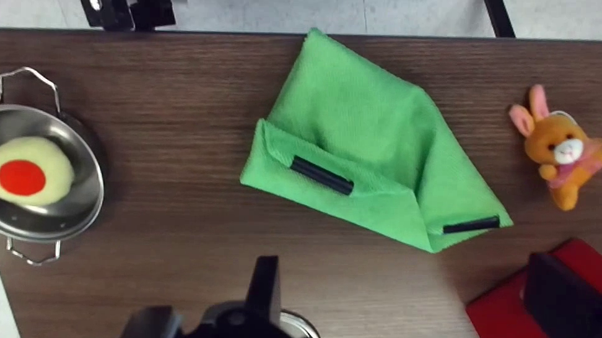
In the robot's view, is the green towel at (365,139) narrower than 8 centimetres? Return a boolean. false
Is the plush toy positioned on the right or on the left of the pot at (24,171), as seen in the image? right
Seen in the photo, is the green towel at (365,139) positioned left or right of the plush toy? left
